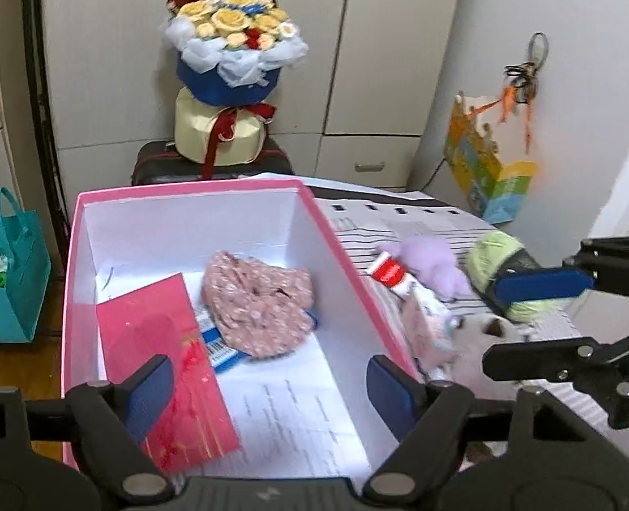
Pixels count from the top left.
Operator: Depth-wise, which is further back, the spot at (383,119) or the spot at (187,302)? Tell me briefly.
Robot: Probably the spot at (383,119).
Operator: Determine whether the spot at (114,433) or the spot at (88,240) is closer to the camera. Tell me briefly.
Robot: Should be the spot at (114,433).
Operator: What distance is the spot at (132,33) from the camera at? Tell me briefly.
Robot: It's about 77.4 centimetres away.
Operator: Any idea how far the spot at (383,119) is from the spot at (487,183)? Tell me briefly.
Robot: Somewhere around 42.7 centimetres.
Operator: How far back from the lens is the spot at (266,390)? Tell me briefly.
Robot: The depth is 33.9 centimetres.
